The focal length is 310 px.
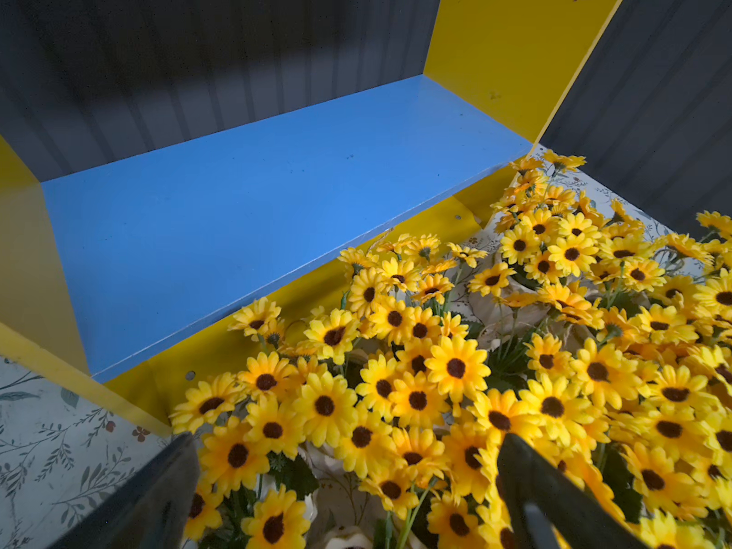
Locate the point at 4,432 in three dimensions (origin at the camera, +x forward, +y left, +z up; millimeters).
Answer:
(266, 340, -139)

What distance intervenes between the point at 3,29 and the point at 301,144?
34.1cm

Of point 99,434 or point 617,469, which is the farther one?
point 99,434

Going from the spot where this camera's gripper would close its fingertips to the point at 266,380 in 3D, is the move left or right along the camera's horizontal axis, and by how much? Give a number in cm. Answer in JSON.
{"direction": "left", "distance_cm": 5.9}

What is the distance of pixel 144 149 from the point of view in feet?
1.544

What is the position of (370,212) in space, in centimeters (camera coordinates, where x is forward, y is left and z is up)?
(29.3, -0.4, 5.5)

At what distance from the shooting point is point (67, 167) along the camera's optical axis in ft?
1.388

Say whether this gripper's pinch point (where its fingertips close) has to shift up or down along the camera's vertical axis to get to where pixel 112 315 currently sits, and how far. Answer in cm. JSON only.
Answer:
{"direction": "up", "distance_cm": 2.4}

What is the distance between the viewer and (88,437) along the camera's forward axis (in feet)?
0.906

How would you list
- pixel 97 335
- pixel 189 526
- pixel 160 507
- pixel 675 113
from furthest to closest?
pixel 675 113 → pixel 97 335 → pixel 189 526 → pixel 160 507

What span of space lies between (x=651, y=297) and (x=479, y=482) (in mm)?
282

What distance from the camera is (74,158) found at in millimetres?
422

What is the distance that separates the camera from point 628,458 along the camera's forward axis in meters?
0.207

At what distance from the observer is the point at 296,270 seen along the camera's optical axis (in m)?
0.245

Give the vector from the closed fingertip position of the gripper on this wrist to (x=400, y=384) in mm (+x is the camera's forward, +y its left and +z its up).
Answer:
(112, -29, -19)

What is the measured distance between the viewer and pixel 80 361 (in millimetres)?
174

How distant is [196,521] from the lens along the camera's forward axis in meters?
0.159

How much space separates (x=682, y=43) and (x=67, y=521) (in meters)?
0.978

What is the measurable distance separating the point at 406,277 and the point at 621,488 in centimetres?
19.8

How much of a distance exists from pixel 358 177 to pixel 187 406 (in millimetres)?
243

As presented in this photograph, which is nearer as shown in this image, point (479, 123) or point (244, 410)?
point (244, 410)

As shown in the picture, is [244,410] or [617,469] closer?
[244,410]

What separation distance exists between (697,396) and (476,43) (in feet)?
1.350

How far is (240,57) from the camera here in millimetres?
474

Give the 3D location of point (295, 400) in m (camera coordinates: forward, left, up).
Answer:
(0.186, 0.044, -0.072)

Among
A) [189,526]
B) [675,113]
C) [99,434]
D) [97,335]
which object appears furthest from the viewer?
[675,113]

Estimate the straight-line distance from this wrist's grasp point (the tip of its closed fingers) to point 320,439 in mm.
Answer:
83
